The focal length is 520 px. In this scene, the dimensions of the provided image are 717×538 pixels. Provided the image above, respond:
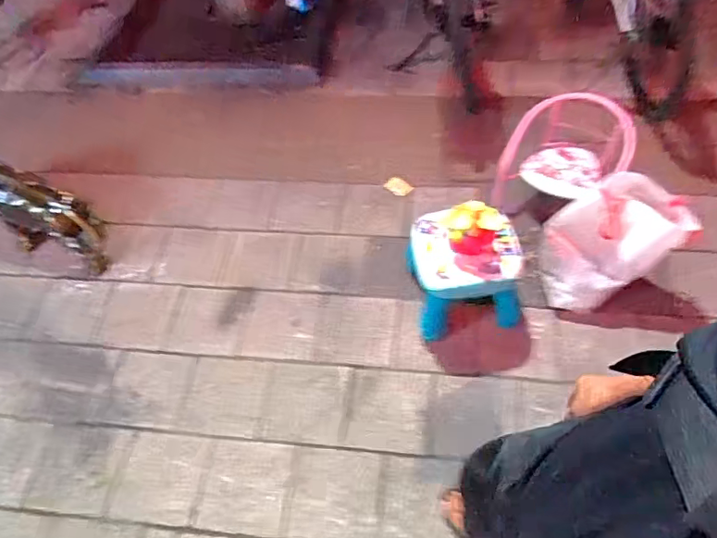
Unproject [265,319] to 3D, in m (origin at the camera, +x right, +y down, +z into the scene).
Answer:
(-0.296, 0.160, 1.660)

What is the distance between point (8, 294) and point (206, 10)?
1435 mm

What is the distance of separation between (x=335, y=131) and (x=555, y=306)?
114.5 cm

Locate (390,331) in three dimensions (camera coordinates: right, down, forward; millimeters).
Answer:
(102, 196, 1603)

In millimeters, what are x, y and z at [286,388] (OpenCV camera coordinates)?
(-213, 356, 1544)

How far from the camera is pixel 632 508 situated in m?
0.252

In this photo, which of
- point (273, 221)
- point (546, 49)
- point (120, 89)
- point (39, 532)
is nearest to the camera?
point (39, 532)

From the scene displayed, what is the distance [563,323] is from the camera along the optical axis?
1.547 m

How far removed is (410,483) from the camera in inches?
53.86

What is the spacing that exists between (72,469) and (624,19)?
96.77 inches

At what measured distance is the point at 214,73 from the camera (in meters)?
2.162

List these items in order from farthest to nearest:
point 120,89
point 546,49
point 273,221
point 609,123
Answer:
point 120,89 → point 546,49 → point 273,221 → point 609,123

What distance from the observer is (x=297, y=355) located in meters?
1.591

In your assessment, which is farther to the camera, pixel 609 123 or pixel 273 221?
pixel 273 221

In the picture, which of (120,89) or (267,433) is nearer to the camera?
(267,433)

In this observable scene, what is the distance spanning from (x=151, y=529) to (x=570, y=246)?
54.68 inches

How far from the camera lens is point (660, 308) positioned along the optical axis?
146.7cm

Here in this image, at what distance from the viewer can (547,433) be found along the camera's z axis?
28.19 inches

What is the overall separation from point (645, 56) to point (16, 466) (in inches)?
96.76

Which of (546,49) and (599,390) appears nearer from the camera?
(599,390)

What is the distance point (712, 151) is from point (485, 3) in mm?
969

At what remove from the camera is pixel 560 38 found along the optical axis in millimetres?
2129

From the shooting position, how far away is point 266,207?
1888 millimetres
